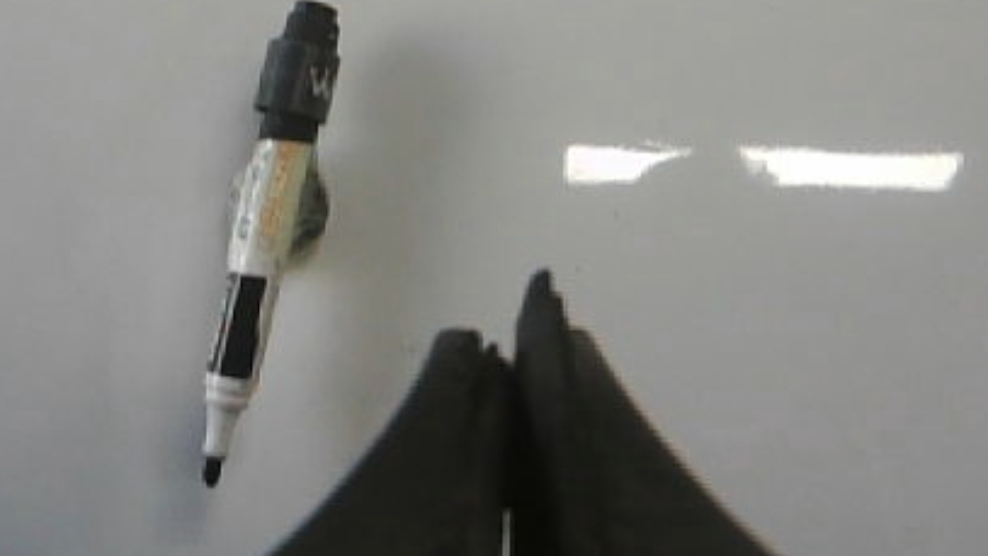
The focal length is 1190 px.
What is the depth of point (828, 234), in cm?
36.9
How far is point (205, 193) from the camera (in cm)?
36.4
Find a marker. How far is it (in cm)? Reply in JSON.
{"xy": [299, 76], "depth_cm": 34.3}
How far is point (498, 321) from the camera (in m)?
0.364
